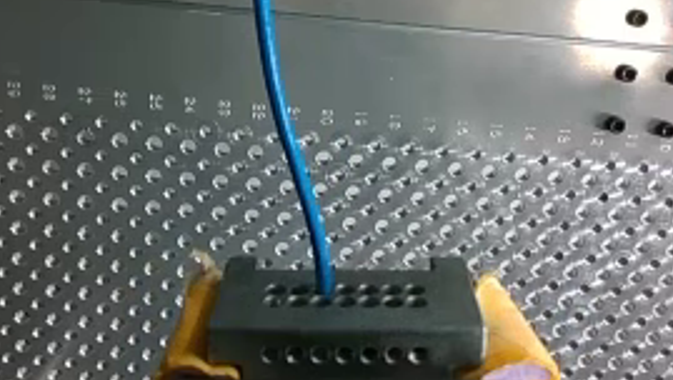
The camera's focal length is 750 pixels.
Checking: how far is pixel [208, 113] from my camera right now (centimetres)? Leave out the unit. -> 44
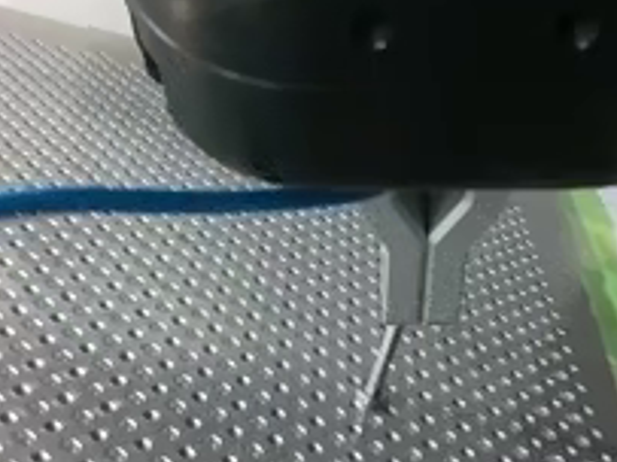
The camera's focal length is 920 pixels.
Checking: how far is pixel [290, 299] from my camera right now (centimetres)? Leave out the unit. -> 56
